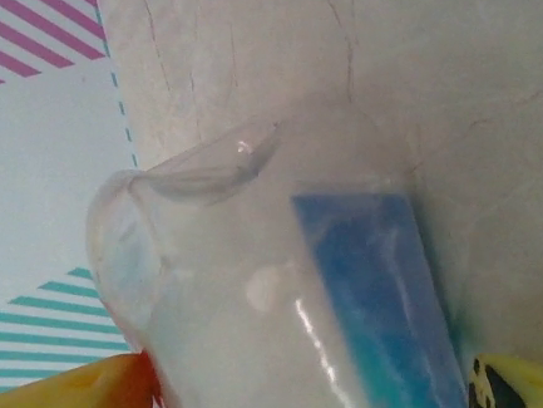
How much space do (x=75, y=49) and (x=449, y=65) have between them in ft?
0.514

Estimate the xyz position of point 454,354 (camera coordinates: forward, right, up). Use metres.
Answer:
(0.104, 0.039, -0.032)

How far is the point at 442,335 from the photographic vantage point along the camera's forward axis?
93 mm

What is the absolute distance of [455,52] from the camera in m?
0.074

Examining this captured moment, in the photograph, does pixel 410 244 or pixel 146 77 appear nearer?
pixel 410 244

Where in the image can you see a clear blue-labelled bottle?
(284, 305)

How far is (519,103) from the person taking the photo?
7.0cm

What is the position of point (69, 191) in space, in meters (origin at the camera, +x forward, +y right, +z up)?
(0.211, -0.084, 0.005)

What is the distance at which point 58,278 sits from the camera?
224 millimetres

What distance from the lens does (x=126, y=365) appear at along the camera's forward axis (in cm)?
8.6

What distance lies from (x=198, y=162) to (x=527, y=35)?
0.108 meters

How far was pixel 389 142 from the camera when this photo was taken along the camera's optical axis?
9.3 cm

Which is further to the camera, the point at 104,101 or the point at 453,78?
the point at 104,101

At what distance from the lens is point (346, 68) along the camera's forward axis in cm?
9.3

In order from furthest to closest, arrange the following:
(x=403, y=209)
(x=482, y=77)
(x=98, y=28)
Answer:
1. (x=98, y=28)
2. (x=403, y=209)
3. (x=482, y=77)

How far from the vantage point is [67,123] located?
0.198 meters

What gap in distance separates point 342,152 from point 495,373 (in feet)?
0.164

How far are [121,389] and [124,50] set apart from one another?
0.116m
